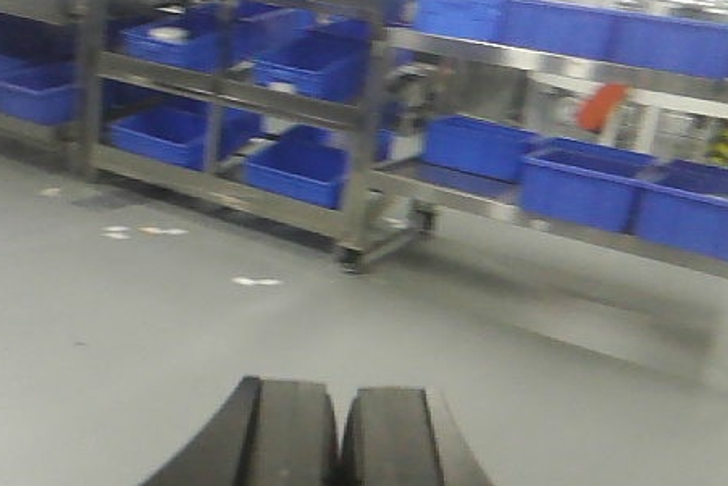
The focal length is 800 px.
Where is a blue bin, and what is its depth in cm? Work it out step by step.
Location: (586, 184)
Edge pixels: (523, 170), (638, 195)
Apparent size = √((638 − 523)² + (195 − 170)²) = 118 px
Physical size ≈ 33.6 cm
Distance from the camera = focal length × physical size / apparent size = 800 × 33.6 / 118 = 227.8 cm
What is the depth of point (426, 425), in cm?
10.4
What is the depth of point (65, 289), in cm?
227.8
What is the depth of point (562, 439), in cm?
200.5
